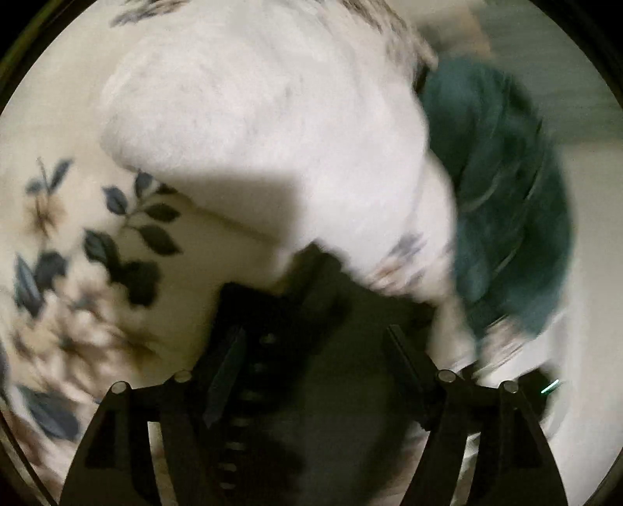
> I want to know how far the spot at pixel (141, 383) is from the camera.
roughly 115 millimeters
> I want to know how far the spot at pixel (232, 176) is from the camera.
roughly 125 millimeters
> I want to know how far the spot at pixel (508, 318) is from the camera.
roughly 487 millimeters
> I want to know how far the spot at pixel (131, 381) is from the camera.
roughly 110 millimeters
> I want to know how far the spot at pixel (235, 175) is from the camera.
roughly 126 millimeters
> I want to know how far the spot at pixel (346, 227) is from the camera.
roughly 182 millimeters
